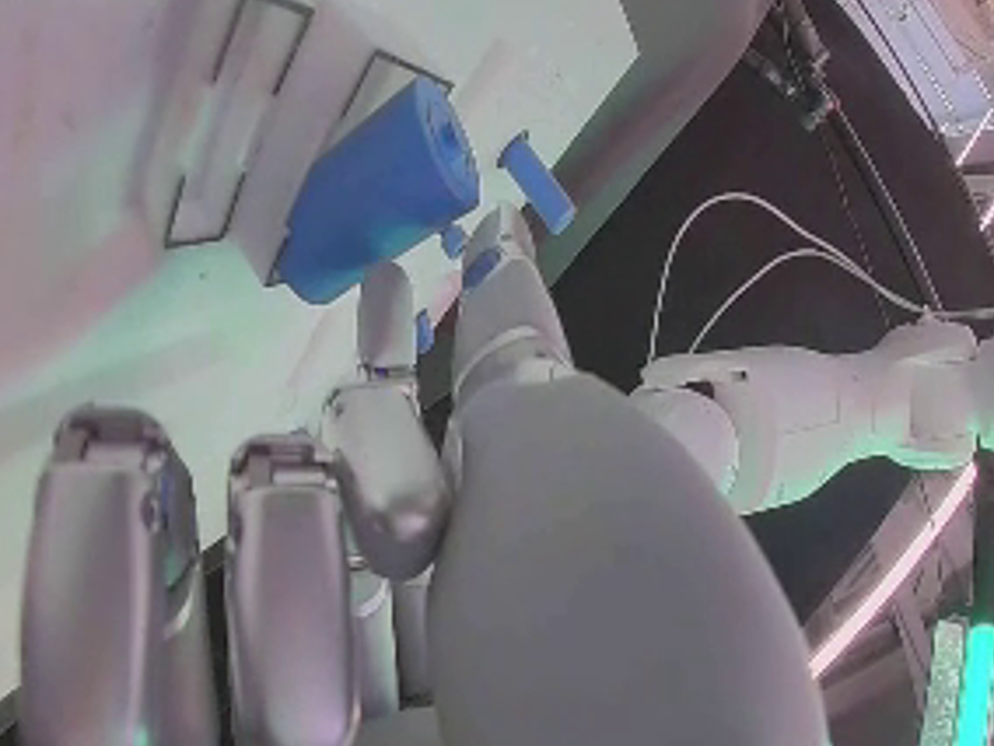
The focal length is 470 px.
Q: Can you estimate how wide the thick blue cylinder at pixel (404, 176) actually is, in inches?
A: 1.1 inches
Q: Give me the longest visible dimension of the thick blue cylinder at pixel (404, 176). (Unit: inches)
A: 2.4 inches
